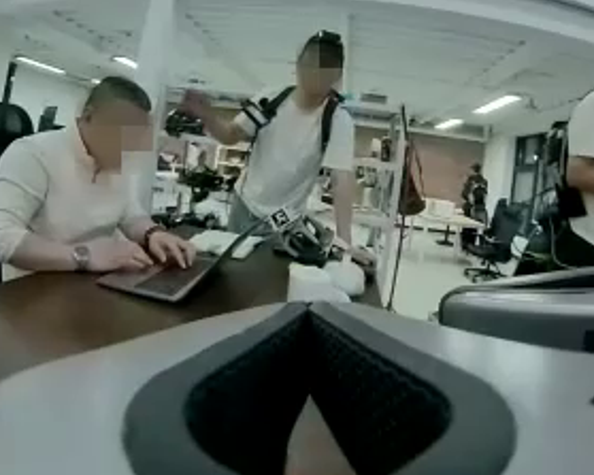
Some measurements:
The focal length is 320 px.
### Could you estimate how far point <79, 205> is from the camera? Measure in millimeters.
Around 737 mm.

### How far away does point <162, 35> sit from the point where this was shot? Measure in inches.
Around 69.8 in.

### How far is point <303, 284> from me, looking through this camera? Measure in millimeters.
Around 612 mm.

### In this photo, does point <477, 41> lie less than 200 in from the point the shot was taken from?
Yes.

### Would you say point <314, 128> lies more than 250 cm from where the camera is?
No.

